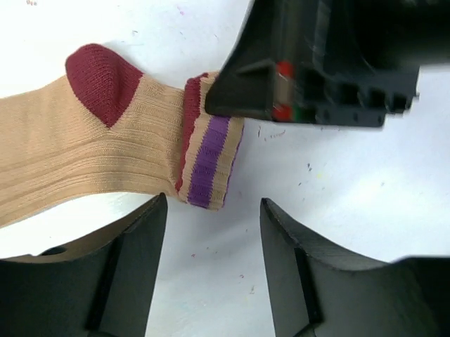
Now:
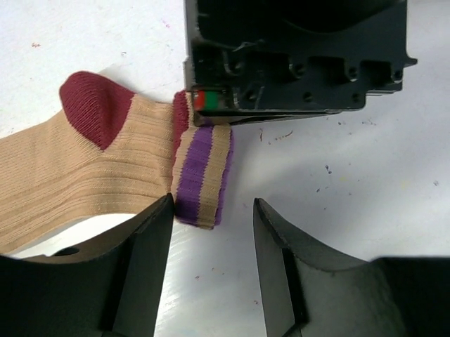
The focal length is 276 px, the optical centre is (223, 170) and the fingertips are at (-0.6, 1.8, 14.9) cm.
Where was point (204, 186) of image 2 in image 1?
[217, 173]
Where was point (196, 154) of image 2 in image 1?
[211, 143]
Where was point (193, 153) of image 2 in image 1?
[208, 141]
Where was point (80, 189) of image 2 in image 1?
[84, 166]
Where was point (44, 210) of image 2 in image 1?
[40, 185]
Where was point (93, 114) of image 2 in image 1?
[103, 91]
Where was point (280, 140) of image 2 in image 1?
[274, 138]
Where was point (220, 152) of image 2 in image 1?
[232, 142]
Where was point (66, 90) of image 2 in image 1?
[76, 61]
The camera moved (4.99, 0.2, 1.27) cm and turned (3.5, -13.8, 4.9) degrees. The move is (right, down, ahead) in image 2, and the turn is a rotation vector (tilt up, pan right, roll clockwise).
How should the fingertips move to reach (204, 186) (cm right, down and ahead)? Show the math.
Match in image 1: (217, 173)
Lens distortion: small
With the camera's turn undone = (217, 173) rotated by (-3.5, 13.8, -4.9) degrees = (286, 188)
Parallax in x = 286 - 204 = 82 px
Pixels from centre = 286 - 223 = 63 px
Depth = (focal length * move right - pixels from centre * move ahead) / parallax = (276 * 4.99 - 63 * 1.27) / 82 = (1377.24 - 80.01) / 82 = 1297.23 / 82 = 15.8 cm
Right of the camera = (x - centre x) * depth / focal length = (204 - 223) * 15.8 / 276 = -1.1 cm
Down from the camera = (y - centre y) * depth / focal length = (186 - 170) * 15.8 / 276 = 0.9 cm
From the fingertips = (right, down, depth) - fingertips = (-1.1, 0.9, 15.8) - (-0.6, 1.8, 14.9) = (-0.5, -0.9, 0.9) cm
Between the fingers? maybe
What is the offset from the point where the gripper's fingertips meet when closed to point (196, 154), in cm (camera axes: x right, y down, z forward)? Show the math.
Match in image 1: (211, 143)
Lens distortion: small
With the camera's turn undone = (211, 143) rotated by (-3.5, 13.8, -4.9) degrees = (276, 158)
Parallax in x = 276 - 196 = 80 px
Pixels from centre = 276 - 223 = 53 px
Depth = (focal length * move right - pixels from centre * move ahead) / parallax = (276 * 4.99 - 53 * 1.27) / 80 = (1377.24 - 67.31) / 80 = 1309.93 / 80 = 16.4 cm
Right of the camera = (x - centre x) * depth / focal length = (196 - 223) * 16.4 / 276 = -1.6 cm
Down from the camera = (y - centre y) * depth / focal length = (154 - 170) * 16.4 / 276 = -1.0 cm
From the fingertips = (right, down, depth) - fingertips = (-1.6, -1.0, 16.4) - (-0.6, 1.8, 14.9) = (-1.0, -2.8, 1.5) cm
Between the fingers? no
